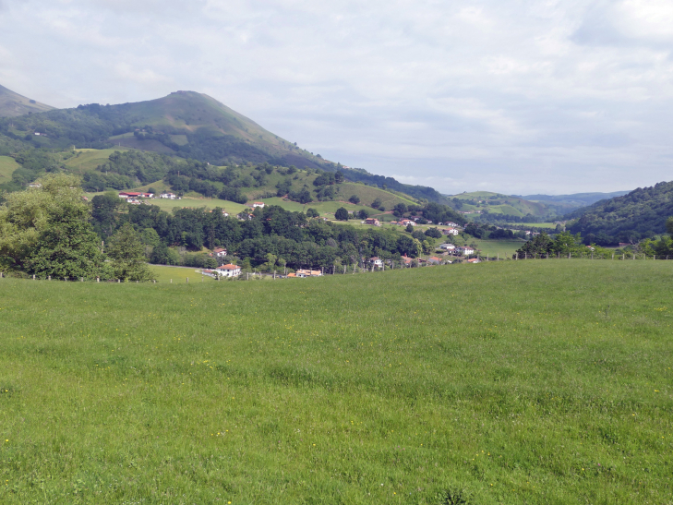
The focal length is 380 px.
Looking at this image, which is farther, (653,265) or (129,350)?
(653,265)

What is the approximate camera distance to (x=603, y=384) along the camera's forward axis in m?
12.4

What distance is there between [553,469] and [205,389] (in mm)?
9992

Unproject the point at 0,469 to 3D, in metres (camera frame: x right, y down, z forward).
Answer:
(-6.84, 4.42, 7.70)

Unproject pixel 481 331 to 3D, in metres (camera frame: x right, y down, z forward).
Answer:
(7.27, 4.00, 19.00)

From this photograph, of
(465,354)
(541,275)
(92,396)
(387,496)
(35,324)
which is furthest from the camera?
(541,275)

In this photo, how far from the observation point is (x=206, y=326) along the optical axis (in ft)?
68.8

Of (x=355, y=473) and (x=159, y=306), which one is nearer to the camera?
(x=355, y=473)

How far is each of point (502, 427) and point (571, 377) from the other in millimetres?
4717

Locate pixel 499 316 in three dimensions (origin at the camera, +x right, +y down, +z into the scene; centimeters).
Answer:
(970, 380, 2249)

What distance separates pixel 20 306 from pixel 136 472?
22.5m

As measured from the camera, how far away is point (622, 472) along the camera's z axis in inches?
316

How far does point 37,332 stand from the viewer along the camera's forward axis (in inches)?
725

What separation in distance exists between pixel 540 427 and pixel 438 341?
25.8ft

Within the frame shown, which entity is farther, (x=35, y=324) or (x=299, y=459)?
(x=35, y=324)

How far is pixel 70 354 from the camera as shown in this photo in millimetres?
15572

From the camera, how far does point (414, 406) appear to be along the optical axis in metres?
11.3

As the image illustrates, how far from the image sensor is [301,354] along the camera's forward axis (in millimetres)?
16026

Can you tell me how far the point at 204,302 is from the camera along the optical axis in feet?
94.7

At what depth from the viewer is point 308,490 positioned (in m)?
7.58

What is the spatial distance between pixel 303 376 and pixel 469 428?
601 cm

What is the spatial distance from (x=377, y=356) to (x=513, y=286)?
22.6 m

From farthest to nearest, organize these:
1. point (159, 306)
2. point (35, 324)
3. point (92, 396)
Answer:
point (159, 306), point (35, 324), point (92, 396)
